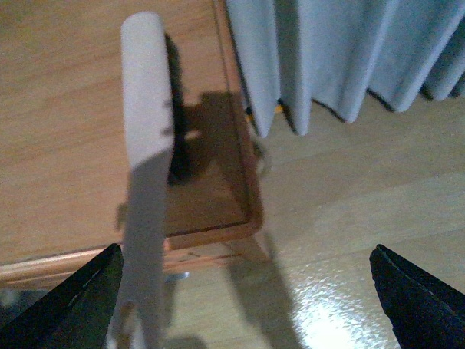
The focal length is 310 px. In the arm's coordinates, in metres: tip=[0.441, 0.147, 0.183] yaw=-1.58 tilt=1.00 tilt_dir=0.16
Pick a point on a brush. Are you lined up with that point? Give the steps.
Brush: pixel (146, 153)
Going straight down, the gripper lands at: (297, 325)
Error right in the picture ≈ -0.074 m
Error up in the picture ≈ 0.085 m
Picture right, in the arm's axes = (cos(yaw), sin(yaw)) = (cos(-1.58), sin(-1.58)) = (-0.009, -1.000)
Picture up, in the arm's axes = (-sin(yaw), cos(yaw)) = (1.000, -0.009)
Move = error right * picture right + error up * picture up = -0.074 * (-0.009, -1.000) + 0.085 * (1.000, -0.009) = (0.086, 0.073) m
Goal = tip + move = (0.441, 0.147) + (0.086, 0.073) = (0.527, 0.220) m
Length of the move = sqrt(0.086^2 + 0.073^2) = 0.113 m
Lined up (within 0.02 m)? 0.113 >= 0.02, so no
